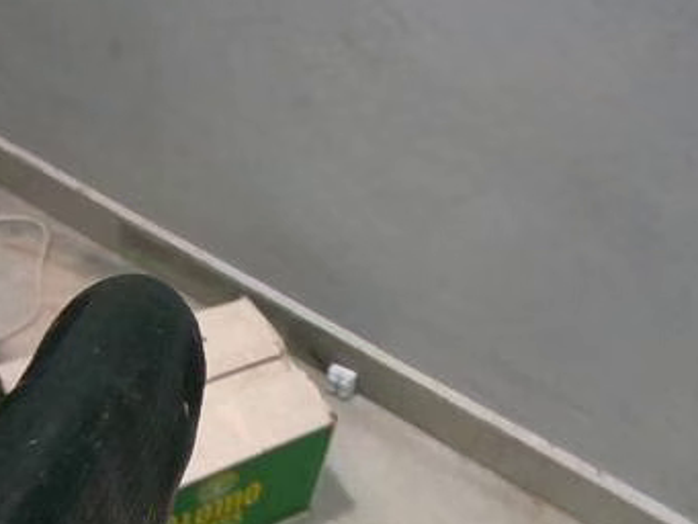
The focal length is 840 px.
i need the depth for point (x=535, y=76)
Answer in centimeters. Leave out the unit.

73.5

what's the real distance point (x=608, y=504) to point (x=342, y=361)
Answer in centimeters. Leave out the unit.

36.7

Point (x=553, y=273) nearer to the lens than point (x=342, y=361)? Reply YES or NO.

YES

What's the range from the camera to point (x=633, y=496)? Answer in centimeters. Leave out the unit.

92.4

